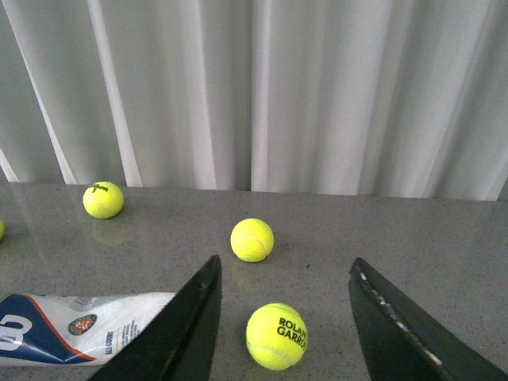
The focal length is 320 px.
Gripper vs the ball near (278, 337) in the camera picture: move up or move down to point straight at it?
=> down
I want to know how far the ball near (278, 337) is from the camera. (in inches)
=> 12.8
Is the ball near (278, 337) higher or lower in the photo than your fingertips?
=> lower
